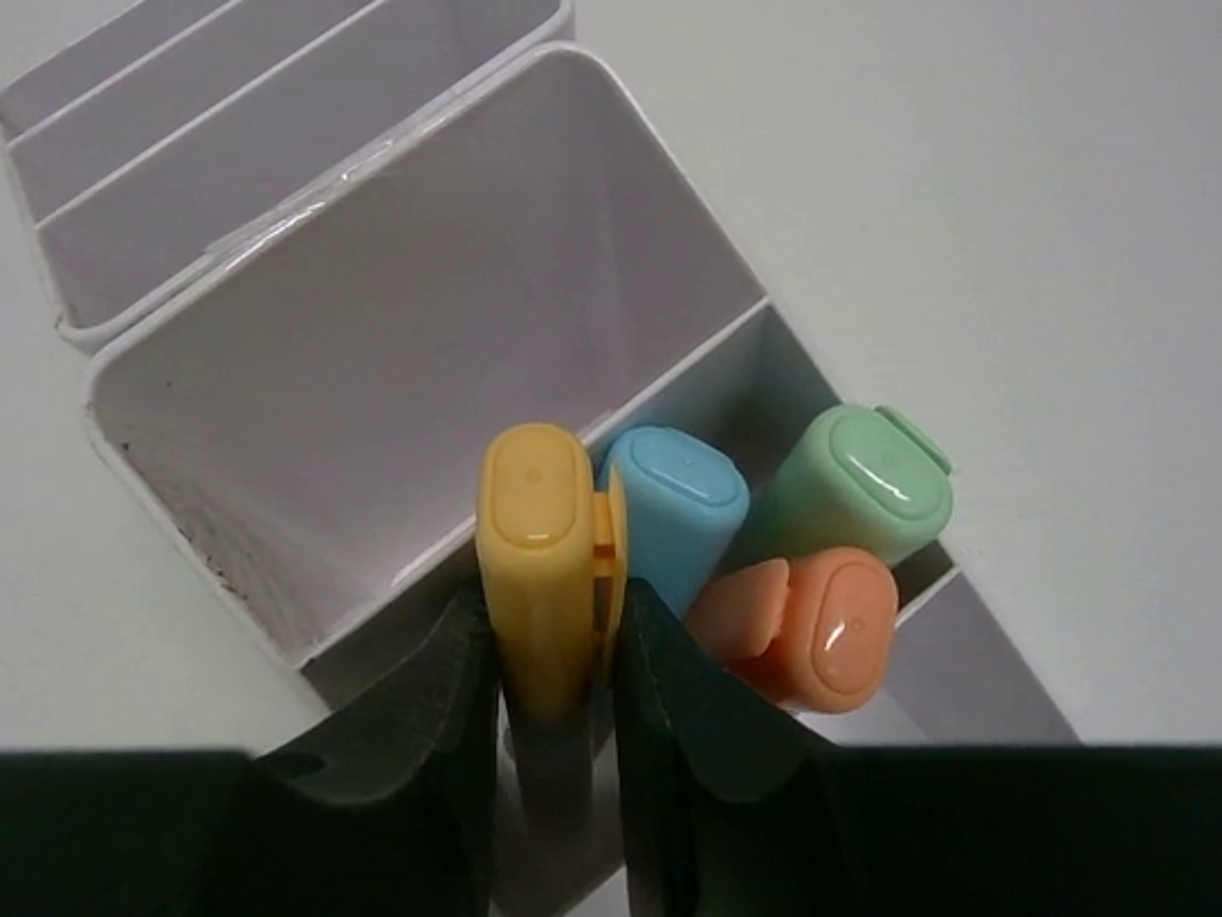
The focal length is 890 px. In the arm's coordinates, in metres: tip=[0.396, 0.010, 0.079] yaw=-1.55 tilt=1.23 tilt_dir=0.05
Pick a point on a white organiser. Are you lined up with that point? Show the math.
White organiser: at (356, 369)
Spot straight below the gripper: (558, 603)
Error right in the picture ≈ -0.035 m
Error up in the picture ≈ 0.043 m
Picture right, in the arm's axes = (cos(yaw), sin(yaw)) = (cos(-1.55), sin(-1.55)) = (0.021, -1.000)
Picture up, in the arm's axes = (-sin(yaw), cos(yaw)) = (1.000, 0.021)
Move = error right × picture right + error up × picture up = -0.035 × (0.021, -1.000) + 0.043 × (1.000, 0.021) = (0.042, 0.036) m
Goal = tip + move = (0.396, 0.010) + (0.042, 0.036) = (0.438, 0.046) m
Length of the move = √(0.042² + 0.036²) = 0.055 m
Lined up (within 0.02 m)? 0.055 ≥ 0.02, so no
